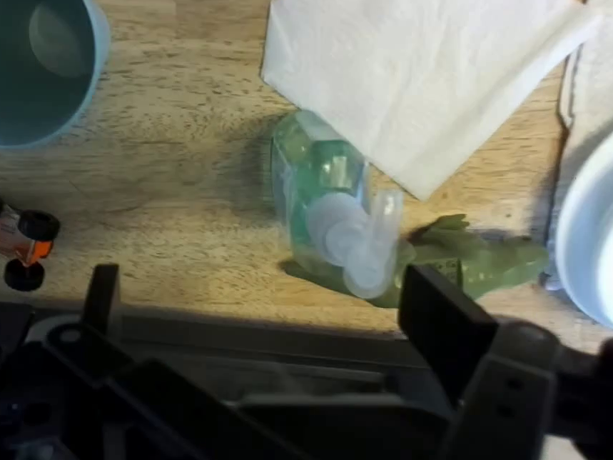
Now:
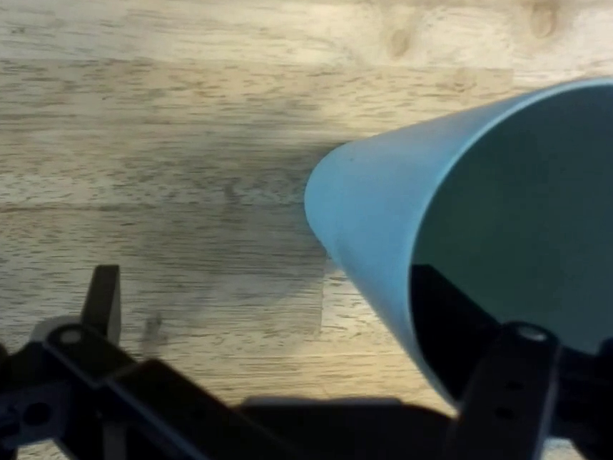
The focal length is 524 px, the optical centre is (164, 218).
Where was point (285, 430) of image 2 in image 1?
on the gripper
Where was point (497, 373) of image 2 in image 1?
on the gripper
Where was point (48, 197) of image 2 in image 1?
out of view
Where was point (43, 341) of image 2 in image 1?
on the gripper
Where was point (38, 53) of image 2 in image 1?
out of view
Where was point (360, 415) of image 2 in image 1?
on the gripper
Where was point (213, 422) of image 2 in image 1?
on the gripper
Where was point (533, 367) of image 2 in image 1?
on the gripper
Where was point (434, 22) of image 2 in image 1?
out of view
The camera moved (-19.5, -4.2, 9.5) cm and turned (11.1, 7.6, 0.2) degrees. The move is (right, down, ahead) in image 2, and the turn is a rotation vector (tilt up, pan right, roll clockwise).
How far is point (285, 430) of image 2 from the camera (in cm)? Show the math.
Match in image 1: it moves with the camera, so can't triangulate
Estimated depth ≈ 8.8 cm
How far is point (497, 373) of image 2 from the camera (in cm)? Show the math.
Match in image 1: it moves with the camera, so can't triangulate
Estimated depth ≈ 9.4 cm
